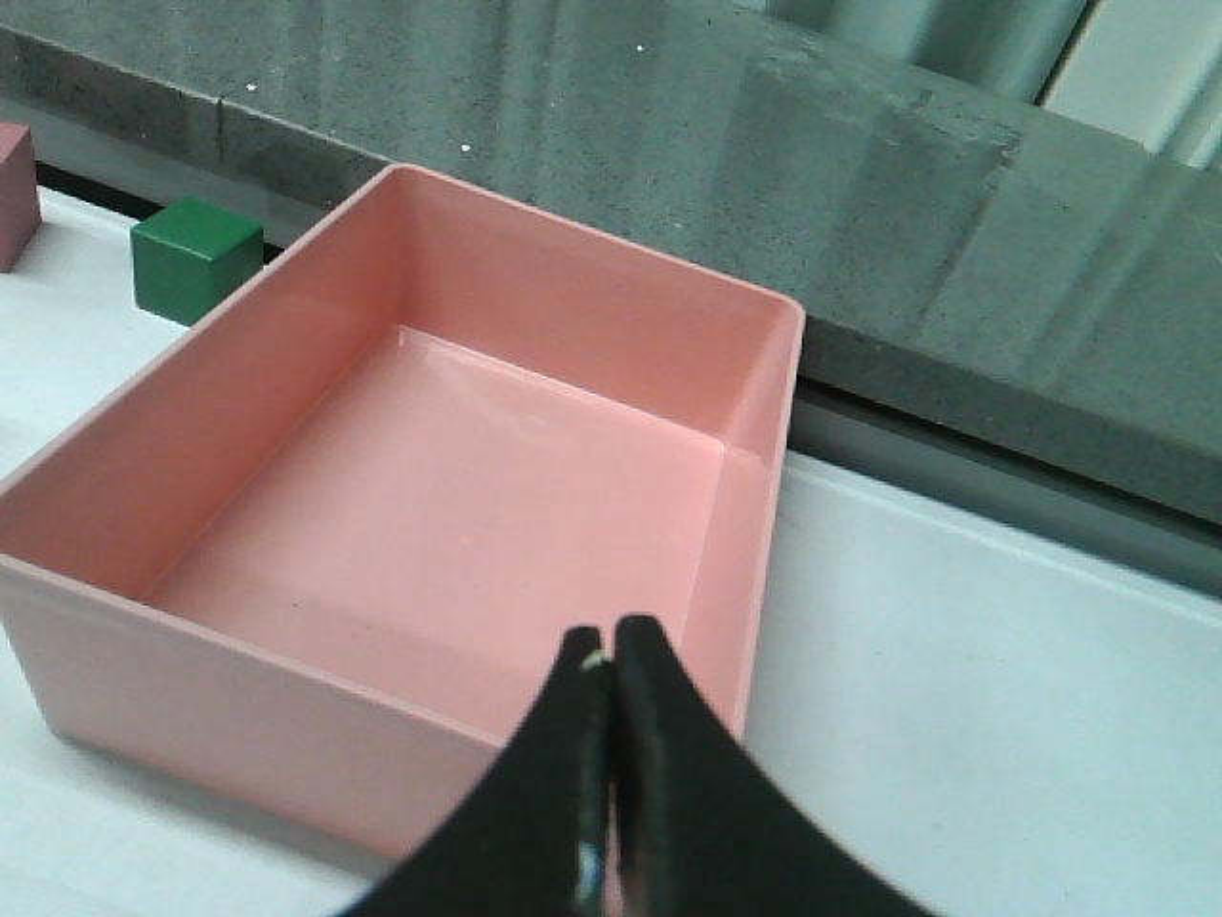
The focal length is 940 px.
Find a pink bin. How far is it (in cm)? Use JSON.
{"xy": [482, 425], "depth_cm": 51.7}
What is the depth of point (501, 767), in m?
0.081
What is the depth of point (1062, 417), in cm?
52.3
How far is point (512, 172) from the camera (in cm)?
56.1
